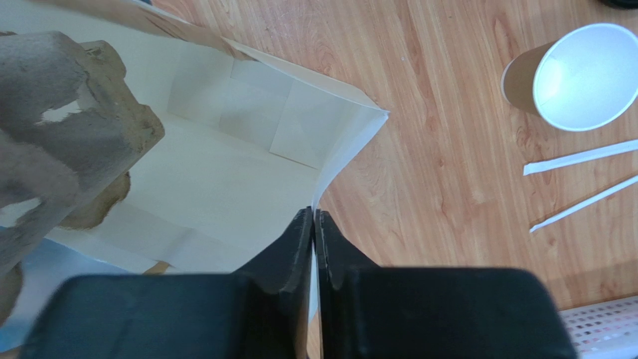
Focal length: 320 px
How much deeper does the spot at <539, 142> sit in the image than the open tan cup seen at <580, 75> (mm)? -> around 57 mm
